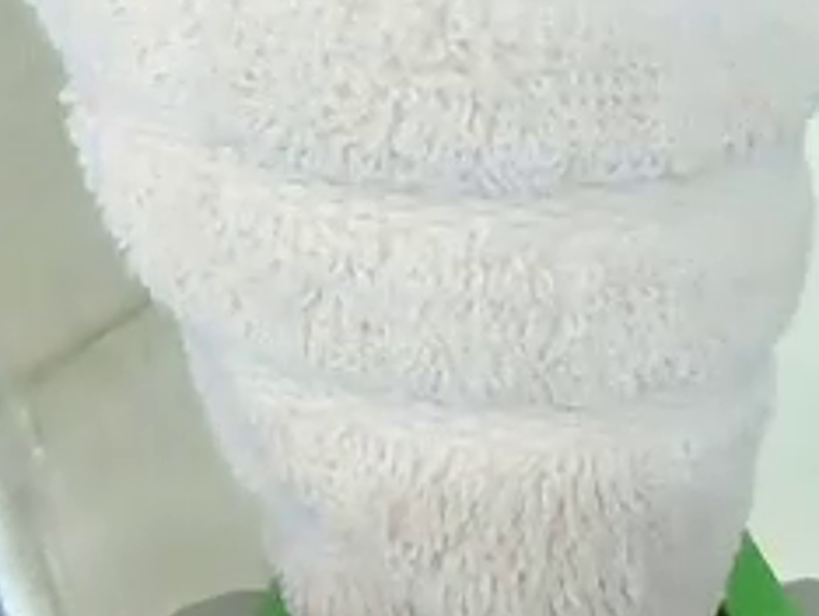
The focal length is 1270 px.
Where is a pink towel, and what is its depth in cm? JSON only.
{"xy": [428, 113], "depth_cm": 8.7}
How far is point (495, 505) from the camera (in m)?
0.099
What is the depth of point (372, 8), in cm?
8.4
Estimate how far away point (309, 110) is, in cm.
8.8
